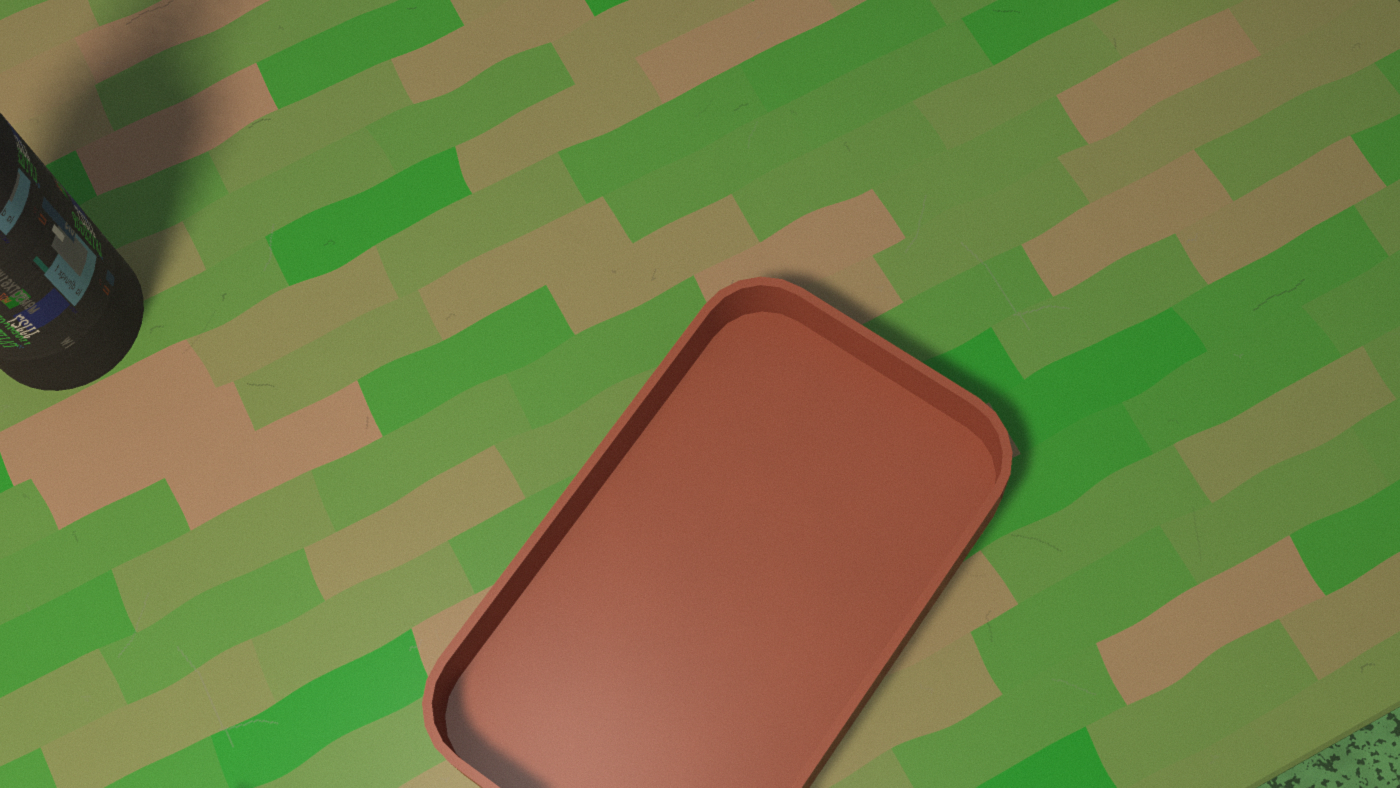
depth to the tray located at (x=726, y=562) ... 828 millimeters
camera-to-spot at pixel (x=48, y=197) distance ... 776 millimeters
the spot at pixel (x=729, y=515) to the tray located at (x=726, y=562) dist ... 22 millimeters
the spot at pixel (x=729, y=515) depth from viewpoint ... 835 millimeters
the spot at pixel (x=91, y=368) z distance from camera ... 866 millimeters
